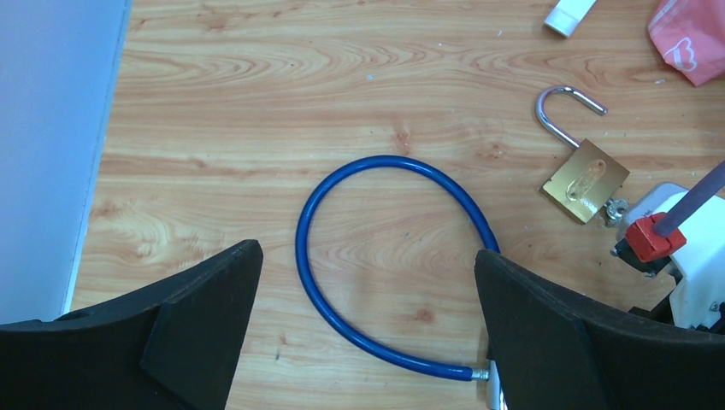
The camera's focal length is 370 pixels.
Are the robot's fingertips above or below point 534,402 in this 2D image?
Above.
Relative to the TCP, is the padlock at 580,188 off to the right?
Yep
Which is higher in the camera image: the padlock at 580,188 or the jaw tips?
The padlock at 580,188.
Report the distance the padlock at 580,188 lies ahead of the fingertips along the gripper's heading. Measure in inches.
5.9in.
